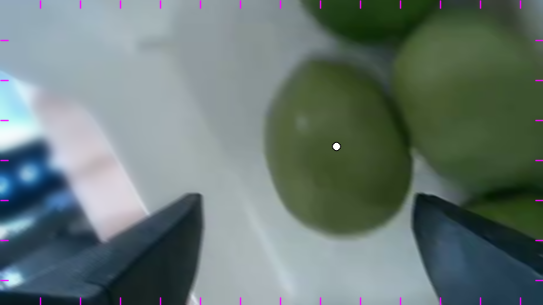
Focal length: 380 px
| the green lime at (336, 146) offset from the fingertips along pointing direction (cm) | 1.3 |
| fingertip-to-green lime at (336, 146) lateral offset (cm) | right 0.9 |
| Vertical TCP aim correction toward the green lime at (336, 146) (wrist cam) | up |
